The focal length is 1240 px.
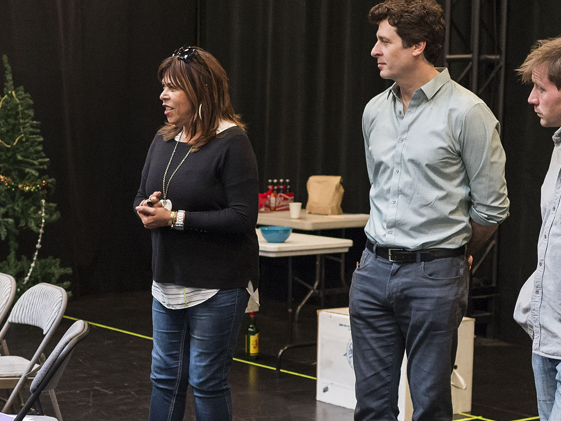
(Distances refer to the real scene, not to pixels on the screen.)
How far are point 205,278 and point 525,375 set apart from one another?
3.78 metres

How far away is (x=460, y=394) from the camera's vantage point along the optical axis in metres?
6.42

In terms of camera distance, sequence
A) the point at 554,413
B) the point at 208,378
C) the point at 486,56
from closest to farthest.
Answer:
the point at 554,413, the point at 208,378, the point at 486,56

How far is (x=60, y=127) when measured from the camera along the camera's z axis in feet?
34.5

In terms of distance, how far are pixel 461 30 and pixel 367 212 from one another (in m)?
1.66

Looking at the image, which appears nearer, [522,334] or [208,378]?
[208,378]

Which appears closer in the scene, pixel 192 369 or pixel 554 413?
pixel 554 413

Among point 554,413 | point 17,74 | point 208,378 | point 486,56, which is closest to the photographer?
point 554,413

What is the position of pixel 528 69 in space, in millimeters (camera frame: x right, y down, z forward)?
(687, -388, 3574)

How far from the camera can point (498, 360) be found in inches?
312

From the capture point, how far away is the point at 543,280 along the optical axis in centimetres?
354

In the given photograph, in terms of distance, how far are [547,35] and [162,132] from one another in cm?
477

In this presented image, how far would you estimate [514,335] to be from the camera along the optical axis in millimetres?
8678

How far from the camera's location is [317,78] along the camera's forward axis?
33.2 feet

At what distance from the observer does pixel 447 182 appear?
3966mm

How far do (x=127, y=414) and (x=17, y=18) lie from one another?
5.09m

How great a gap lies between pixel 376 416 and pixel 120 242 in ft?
23.0

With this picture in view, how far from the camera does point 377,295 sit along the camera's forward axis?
160 inches

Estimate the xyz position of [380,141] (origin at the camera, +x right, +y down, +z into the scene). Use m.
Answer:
(0.32, -0.22, 4.13)

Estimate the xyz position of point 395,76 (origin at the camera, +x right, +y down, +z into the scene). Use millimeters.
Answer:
(362, -422, 4046)

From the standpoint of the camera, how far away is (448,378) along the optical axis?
394cm

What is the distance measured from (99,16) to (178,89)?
682cm

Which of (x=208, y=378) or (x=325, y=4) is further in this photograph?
(x=325, y=4)
